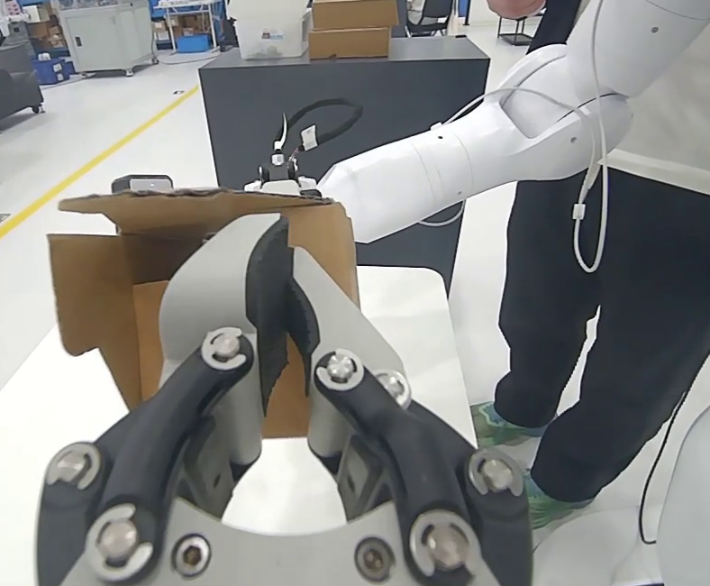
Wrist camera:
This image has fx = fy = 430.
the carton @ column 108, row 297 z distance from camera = 5.3 inches.
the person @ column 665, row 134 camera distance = 21.2 inches.
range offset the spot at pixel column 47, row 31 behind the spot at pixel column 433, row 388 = 151.8 inches.
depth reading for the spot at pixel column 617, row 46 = 15.4 inches.
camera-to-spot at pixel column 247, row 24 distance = 41.9 inches.
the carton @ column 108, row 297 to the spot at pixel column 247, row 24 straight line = 47.0 inches.
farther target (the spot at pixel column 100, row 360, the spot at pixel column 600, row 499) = The spot at pixel column 600, row 499.
